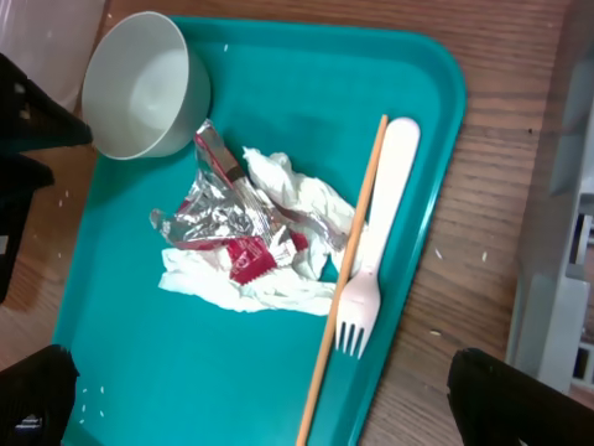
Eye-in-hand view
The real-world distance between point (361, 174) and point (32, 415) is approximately 235 millimeters.
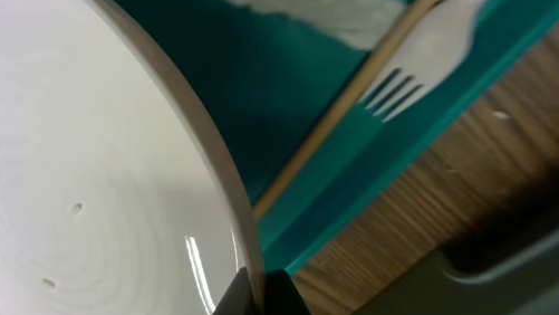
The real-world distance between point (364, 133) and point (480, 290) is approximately 90 millimeters.
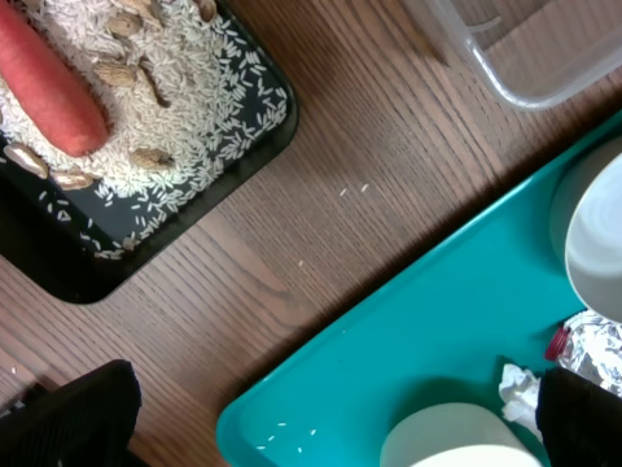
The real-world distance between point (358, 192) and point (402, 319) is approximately 97 millimeters.
